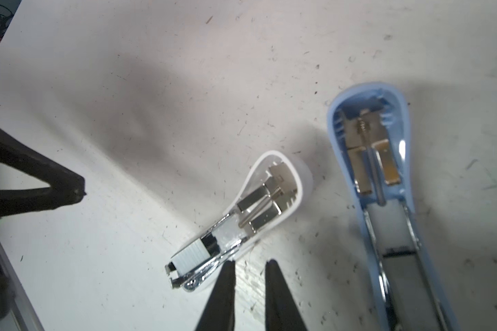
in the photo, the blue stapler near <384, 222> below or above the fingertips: above
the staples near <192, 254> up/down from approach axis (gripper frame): down 31 mm
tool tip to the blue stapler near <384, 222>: 63 mm
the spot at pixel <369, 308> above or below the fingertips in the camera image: below
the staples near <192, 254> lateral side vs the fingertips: left
